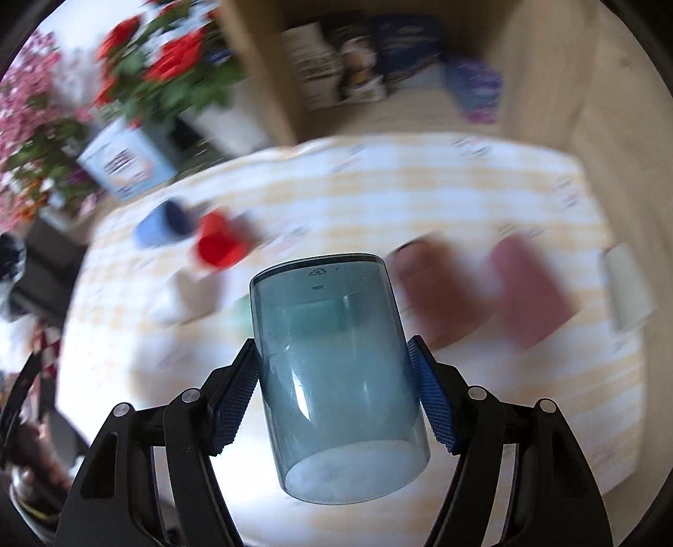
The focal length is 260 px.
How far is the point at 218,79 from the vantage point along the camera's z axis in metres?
0.236

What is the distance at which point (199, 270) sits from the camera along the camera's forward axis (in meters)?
0.347

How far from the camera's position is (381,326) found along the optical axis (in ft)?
0.332

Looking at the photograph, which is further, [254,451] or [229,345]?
[229,345]

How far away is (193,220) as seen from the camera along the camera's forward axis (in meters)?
0.401

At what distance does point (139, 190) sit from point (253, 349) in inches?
29.63

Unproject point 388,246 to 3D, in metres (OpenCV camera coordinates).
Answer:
(0.065, -0.039, 0.295)

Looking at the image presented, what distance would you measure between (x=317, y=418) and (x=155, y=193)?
644 millimetres

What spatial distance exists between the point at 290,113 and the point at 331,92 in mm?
185

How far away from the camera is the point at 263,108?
360 millimetres

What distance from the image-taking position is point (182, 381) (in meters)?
0.278

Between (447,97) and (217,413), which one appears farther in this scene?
(447,97)

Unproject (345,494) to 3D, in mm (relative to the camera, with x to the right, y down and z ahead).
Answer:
(5, 83, 75)

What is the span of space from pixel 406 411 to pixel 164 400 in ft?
1.098

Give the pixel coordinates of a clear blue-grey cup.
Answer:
[332, 362]

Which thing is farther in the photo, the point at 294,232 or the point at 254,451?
the point at 294,232

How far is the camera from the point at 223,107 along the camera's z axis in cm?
27.0

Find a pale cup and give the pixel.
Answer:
(627, 290)

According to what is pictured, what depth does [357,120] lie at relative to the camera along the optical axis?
0.465 m
